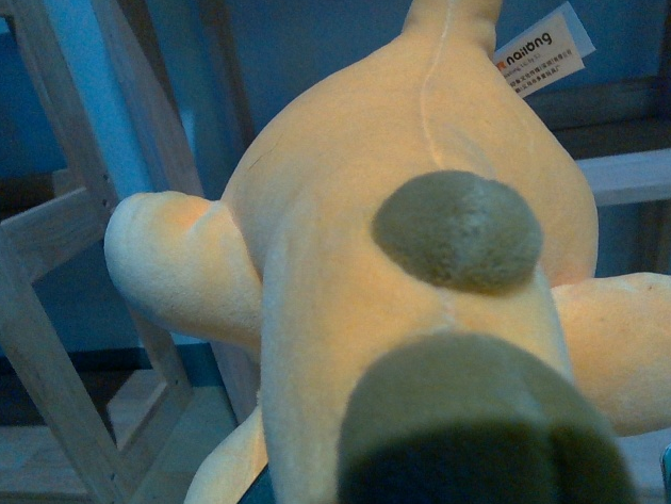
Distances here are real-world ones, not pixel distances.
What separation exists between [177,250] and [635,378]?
0.125m

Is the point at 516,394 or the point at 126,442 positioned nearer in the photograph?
the point at 516,394

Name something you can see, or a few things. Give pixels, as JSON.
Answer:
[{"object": "plush toy", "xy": [346, 240]}]

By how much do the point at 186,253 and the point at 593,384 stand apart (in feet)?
0.369

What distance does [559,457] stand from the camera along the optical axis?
2.19 inches

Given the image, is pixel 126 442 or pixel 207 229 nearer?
pixel 207 229

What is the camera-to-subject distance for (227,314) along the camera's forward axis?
117 millimetres

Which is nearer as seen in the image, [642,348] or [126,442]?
[642,348]

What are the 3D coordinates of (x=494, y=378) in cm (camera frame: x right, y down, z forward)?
(2.3, 1.9, 6.2)

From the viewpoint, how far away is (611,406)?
10.5 cm

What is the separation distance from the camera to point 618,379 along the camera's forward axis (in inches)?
4.08

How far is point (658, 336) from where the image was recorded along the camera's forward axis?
0.104m

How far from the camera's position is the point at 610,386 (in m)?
0.104

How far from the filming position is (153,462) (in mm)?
715

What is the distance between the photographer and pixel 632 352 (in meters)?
0.104

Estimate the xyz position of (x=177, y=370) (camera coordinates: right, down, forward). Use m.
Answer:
(-0.303, 0.227, 0.809)
